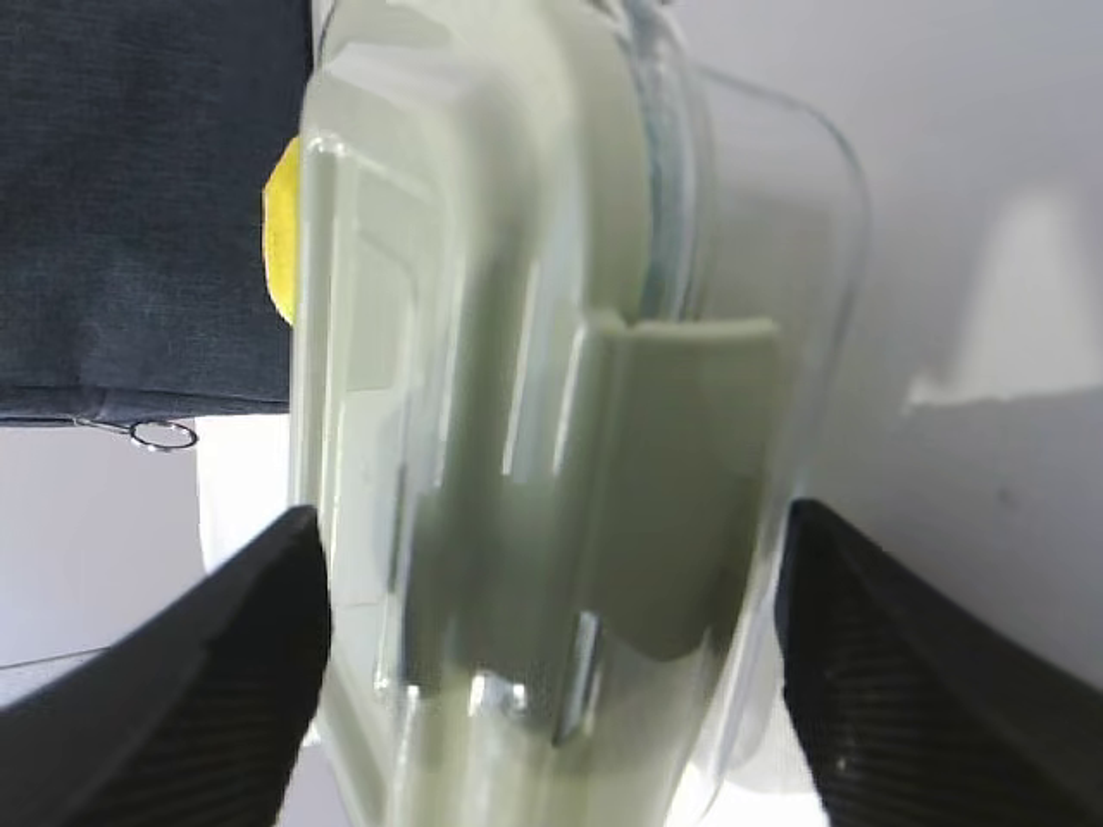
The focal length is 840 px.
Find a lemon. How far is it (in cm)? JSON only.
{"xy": [278, 250], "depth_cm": 25.8}
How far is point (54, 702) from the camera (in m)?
0.073
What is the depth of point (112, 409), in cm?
35.0
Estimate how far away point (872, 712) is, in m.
0.091
